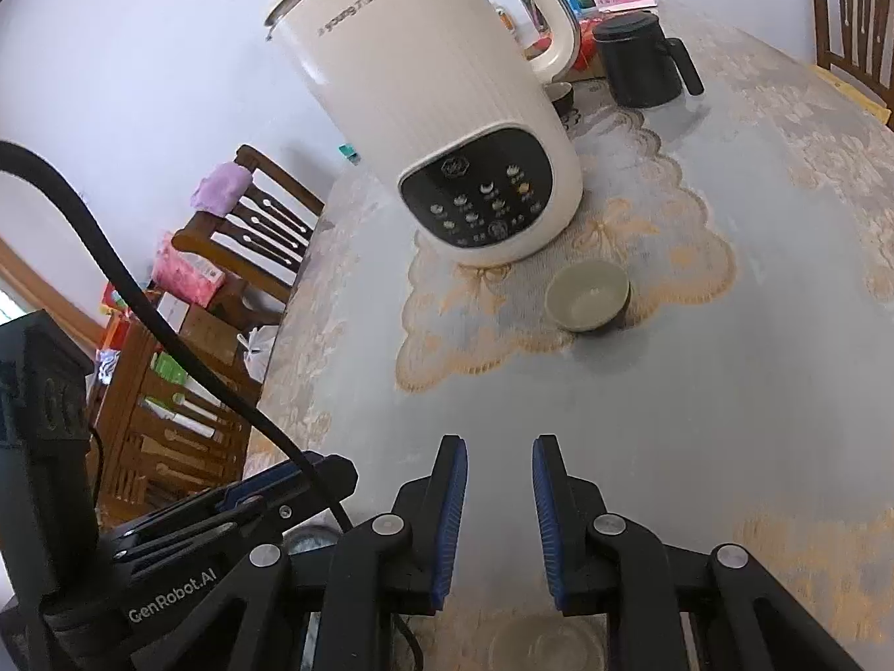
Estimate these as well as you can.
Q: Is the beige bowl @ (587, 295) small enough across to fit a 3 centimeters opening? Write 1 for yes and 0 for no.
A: 0
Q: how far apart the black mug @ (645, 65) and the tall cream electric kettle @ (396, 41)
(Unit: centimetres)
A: 30.4 centimeters
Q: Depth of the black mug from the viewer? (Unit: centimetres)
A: 35.5 centimeters
